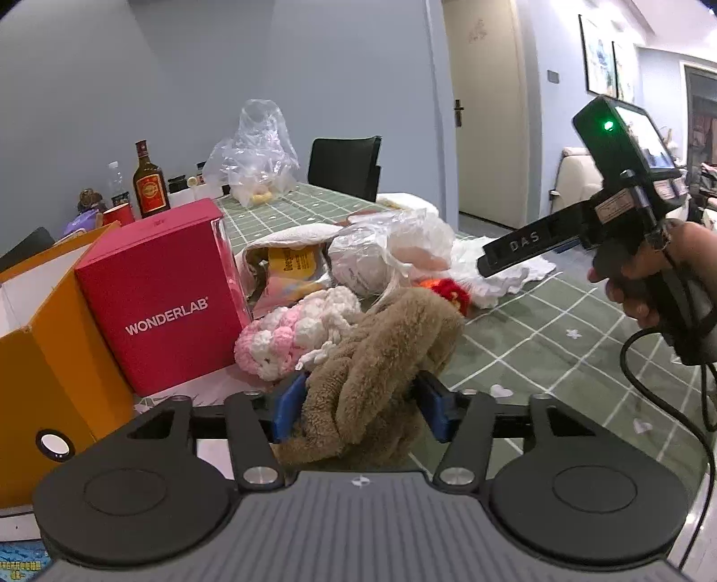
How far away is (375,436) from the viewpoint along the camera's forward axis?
132mm

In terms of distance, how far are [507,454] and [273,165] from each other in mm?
777

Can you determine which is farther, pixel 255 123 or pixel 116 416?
pixel 255 123

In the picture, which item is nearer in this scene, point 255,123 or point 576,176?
point 255,123

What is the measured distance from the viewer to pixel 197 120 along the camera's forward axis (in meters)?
0.922

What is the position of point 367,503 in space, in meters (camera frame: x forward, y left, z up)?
(0.054, -0.001, -0.038)

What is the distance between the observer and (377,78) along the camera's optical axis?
1.183 meters

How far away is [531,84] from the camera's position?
1828 millimetres

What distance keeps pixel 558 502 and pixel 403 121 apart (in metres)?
1.541

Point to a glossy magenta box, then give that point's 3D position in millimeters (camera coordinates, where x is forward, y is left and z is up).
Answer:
(165,296), at (209, 138, 2)

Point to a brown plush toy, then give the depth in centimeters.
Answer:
[381,357], 12.4 centimeters

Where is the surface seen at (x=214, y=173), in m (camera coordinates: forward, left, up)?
(0.745, 0.366, 0.317)

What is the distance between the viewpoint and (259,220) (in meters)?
0.649

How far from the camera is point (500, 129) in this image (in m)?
2.272

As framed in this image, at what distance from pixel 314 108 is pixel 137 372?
1193 millimetres

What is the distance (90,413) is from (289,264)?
23.3cm

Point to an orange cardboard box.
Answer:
[53,357]

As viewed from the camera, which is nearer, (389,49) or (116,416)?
(116,416)

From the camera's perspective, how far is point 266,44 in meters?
0.914

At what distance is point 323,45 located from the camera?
101.5 centimetres
